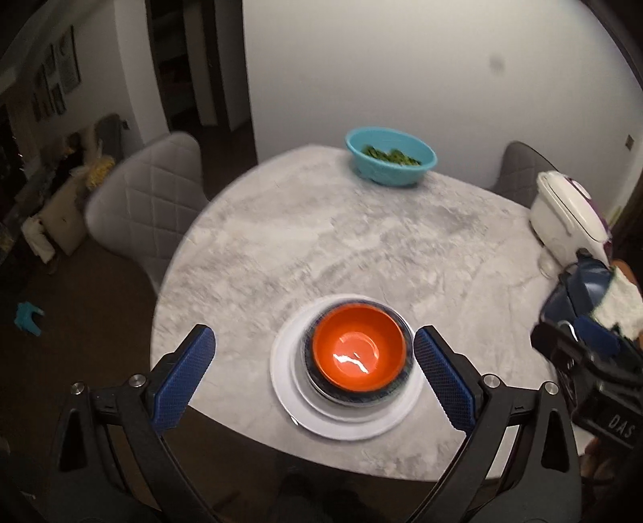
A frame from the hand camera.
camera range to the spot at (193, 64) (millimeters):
2096
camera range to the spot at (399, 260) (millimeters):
474
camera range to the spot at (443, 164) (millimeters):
1045
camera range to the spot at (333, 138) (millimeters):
1148
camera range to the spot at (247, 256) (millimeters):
479
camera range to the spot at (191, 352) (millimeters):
87
